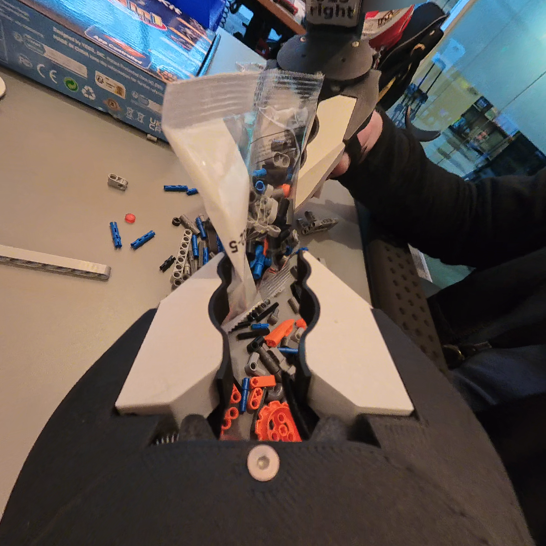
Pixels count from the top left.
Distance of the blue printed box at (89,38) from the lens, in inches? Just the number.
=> 9.1
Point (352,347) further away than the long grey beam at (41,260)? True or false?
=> false
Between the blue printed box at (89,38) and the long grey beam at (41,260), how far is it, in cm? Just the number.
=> 20.7
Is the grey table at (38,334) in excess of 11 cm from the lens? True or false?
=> true
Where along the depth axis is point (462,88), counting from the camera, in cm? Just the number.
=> 351.5
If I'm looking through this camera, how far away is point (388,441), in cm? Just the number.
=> 5.5
